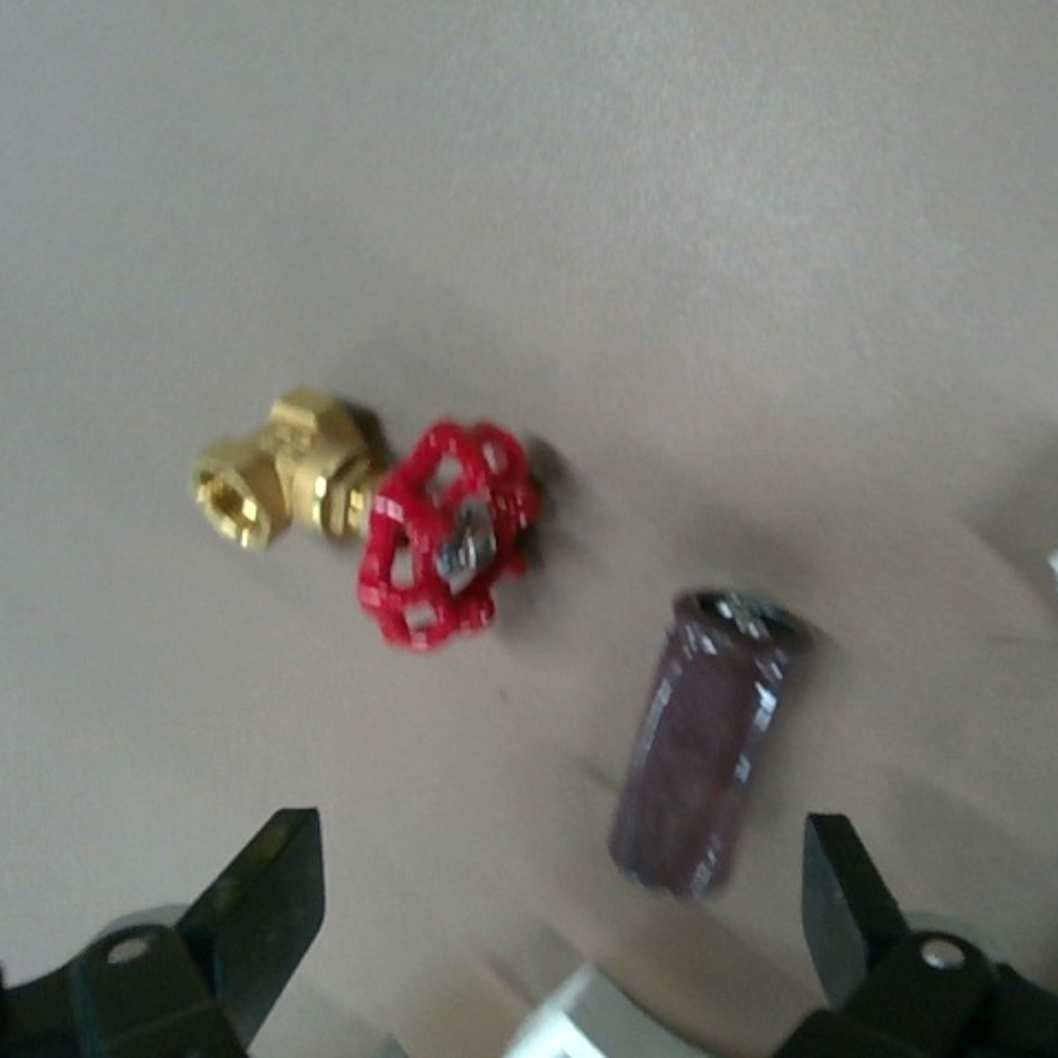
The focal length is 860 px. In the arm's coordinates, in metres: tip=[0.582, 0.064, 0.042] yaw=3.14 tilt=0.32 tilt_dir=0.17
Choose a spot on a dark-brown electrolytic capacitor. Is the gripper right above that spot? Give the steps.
Dark-brown electrolytic capacitor: at (732, 649)
Where the gripper would land: (606, 802)
Gap right in the image ≈ 0.029 m
Gap up in the image ≈ 0.037 m
Image right, in the arm's axes = (cos(yaw), sin(yaw)) = (cos(3.14), sin(3.14)) = (-1.000, 0.002)
Image up, in the arm's axes = (-sin(yaw), cos(yaw)) = (-0.002, -1.000)
Move = gap right × image right + gap up × image up = 0.029 × (-1.000, 0.002) + 0.037 × (-0.002, -1.000) = (-0.029, -0.037) m
Goal = tip + move = (0.582, 0.064) + (-0.029, -0.037) = (0.553, 0.027) m
Length of the move = √((-0.029)² + (-0.037)²) = 0.047 m
Lined up (within 0.02 m)? 0.047 ≥ 0.02, so no
